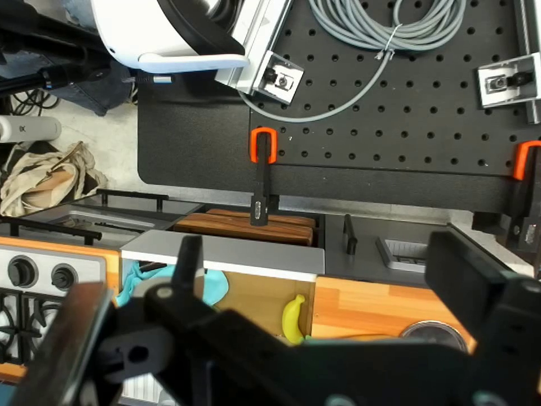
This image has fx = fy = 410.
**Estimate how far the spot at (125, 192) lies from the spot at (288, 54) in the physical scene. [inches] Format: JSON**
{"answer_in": 36.9}

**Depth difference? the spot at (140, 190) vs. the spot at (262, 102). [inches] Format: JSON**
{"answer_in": 31.8}

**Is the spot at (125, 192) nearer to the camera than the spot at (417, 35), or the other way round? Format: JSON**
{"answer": "spot at (417, 35)"}

